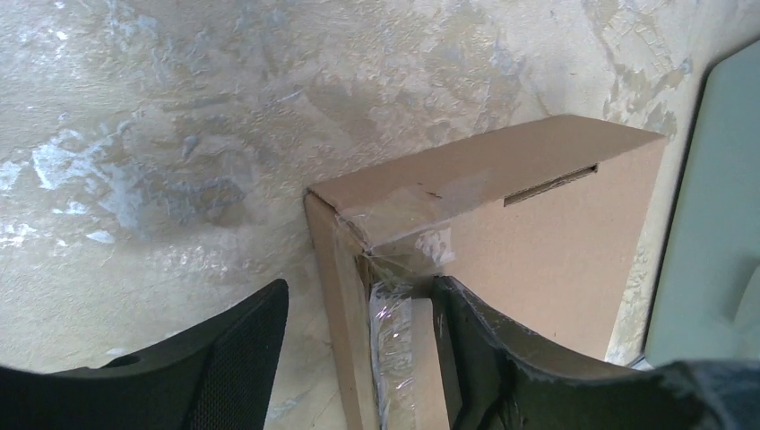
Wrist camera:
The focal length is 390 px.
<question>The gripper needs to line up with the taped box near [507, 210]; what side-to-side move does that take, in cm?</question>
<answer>From here, 5.7cm right.</answer>
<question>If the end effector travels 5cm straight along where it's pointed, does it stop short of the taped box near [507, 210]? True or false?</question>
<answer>false</answer>
